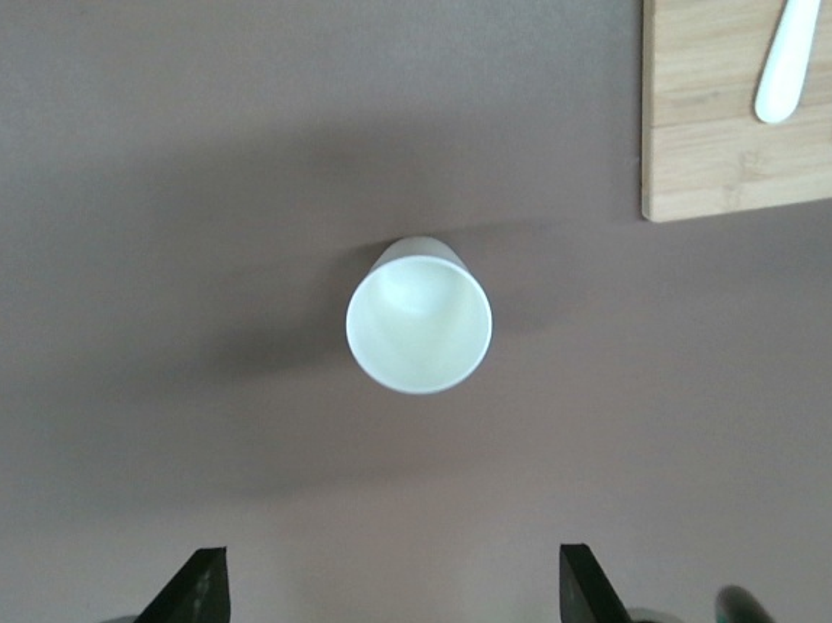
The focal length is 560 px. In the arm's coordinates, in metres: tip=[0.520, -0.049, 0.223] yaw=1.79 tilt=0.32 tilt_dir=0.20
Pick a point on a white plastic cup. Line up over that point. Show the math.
White plastic cup: at (419, 315)
Where the gripper would land: (411, 298)
Offset right in the image: about 0.005 m
Offset up in the image: about -0.010 m
Image right, in the arm's axes = (cos(yaw), sin(yaw)) = (cos(1.79), sin(1.79)) = (-0.217, 0.976)
Image up, in the arm's axes = (-sin(yaw), cos(yaw)) = (-0.976, -0.217)
Move = offset right * image right + offset up * image up = 0.005 * (-0.217, 0.976) + (-0.010) * (-0.976, -0.217) = (0.009, 0.007) m
New position = tip + move = (0.520, -0.049) + (0.009, 0.007) = (0.529, -0.042) m
Length of the move = sqrt(0.009^2 + 0.007^2) = 0.011 m
Lined up to begin with (within 0.02 m)? 0.011 < 0.02, so yes
